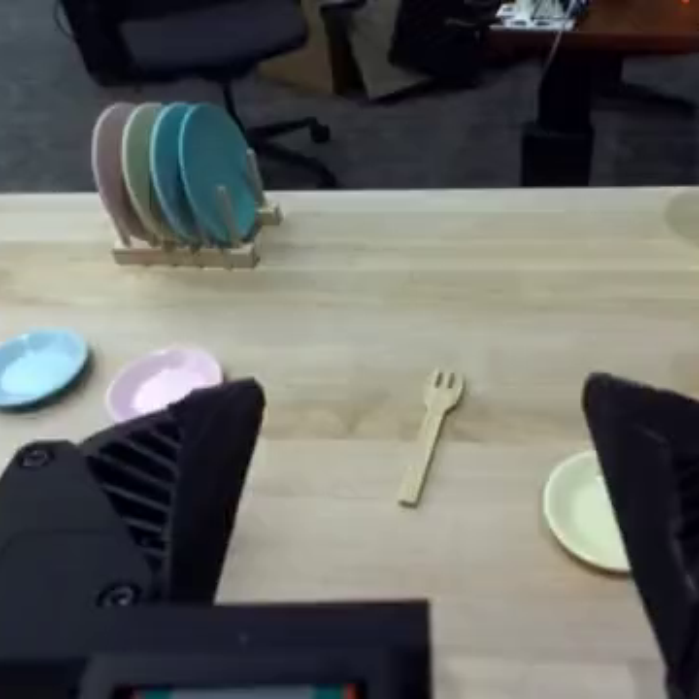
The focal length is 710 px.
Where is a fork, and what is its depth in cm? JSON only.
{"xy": [433, 435], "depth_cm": 44.8}
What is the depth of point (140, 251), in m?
0.609
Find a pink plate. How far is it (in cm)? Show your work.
Pixel: (158, 381)
Edges: (107, 402), (212, 356)
Size in the image = sqrt((212 - 107)^2 + (402 - 356)^2) = 115 px
Real size: about 7.5 cm
Distance from the camera = focal length * real size / size in the image = 710 * 7.5 / 115 = 46.3 cm
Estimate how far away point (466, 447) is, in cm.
44.6
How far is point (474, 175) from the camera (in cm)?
247.4
